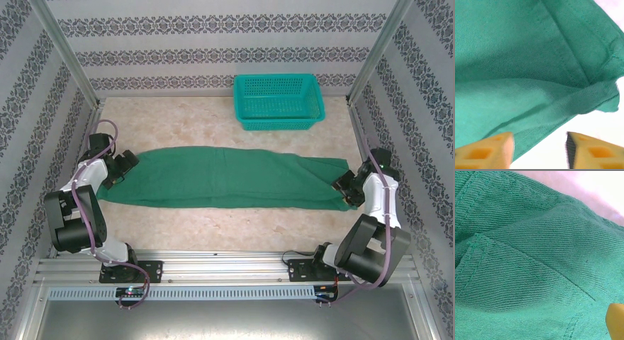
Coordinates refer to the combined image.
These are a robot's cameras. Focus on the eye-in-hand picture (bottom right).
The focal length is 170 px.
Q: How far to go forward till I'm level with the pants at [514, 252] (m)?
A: 0.022 metres.
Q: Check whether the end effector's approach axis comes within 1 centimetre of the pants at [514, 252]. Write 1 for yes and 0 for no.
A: 0
